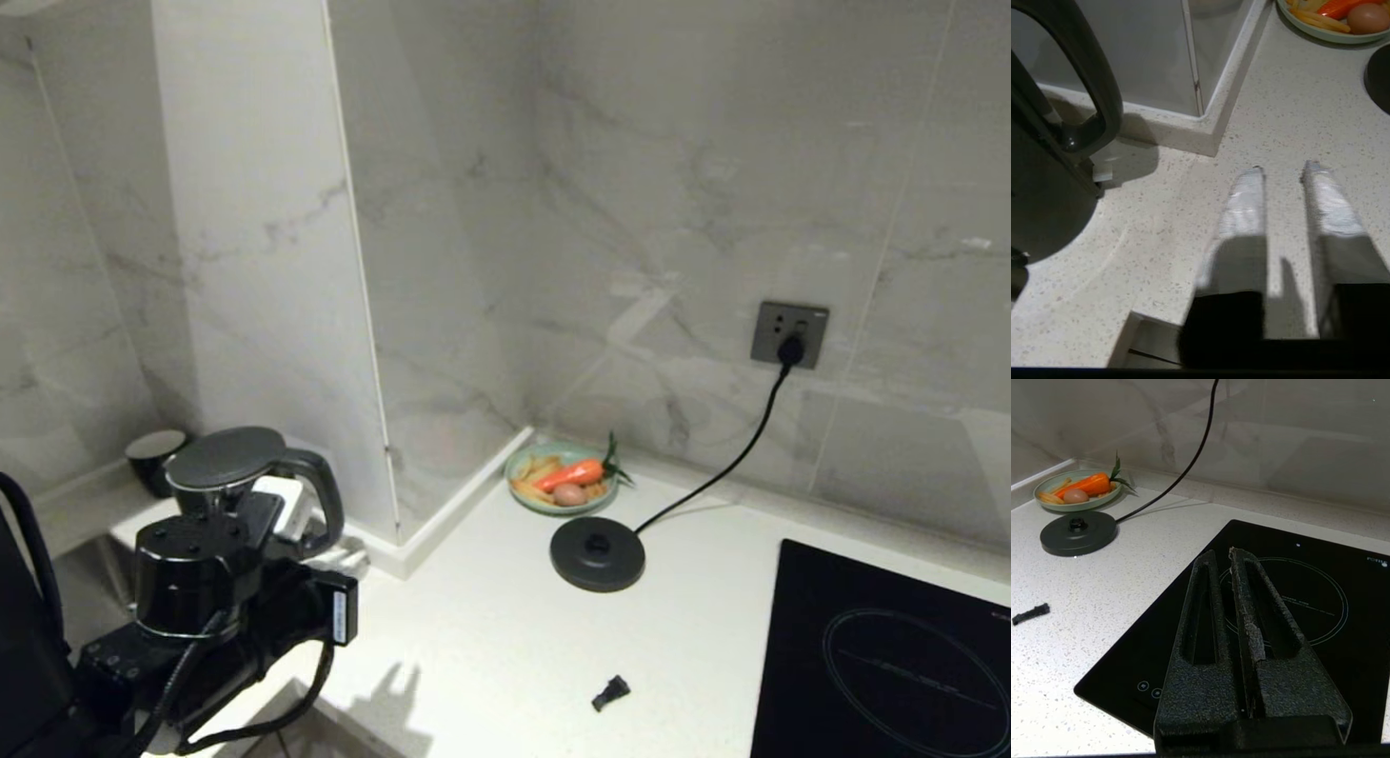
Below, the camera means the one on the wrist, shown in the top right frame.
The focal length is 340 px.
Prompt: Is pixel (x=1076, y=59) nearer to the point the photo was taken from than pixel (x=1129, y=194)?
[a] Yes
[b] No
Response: a

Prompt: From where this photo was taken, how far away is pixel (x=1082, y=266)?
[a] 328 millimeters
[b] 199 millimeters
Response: a

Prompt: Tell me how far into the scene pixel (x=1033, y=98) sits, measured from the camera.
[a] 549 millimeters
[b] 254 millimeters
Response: b

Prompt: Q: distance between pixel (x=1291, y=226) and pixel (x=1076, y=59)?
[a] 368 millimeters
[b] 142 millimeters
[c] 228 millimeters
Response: c

